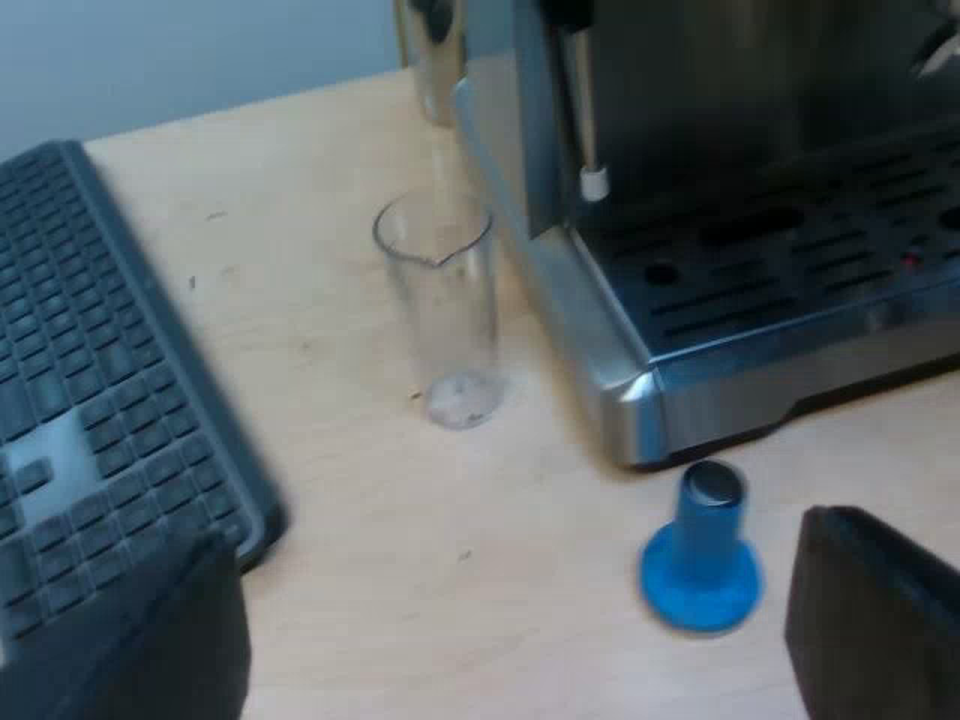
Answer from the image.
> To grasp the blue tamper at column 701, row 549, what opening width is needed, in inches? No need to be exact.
Roughly 2 inches
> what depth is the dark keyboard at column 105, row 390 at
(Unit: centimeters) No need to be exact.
Roughly 49 centimeters
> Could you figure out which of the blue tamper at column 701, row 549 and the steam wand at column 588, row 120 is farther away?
The steam wand
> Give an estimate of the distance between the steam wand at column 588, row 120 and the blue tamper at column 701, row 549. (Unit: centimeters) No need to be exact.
Roughly 21 centimeters
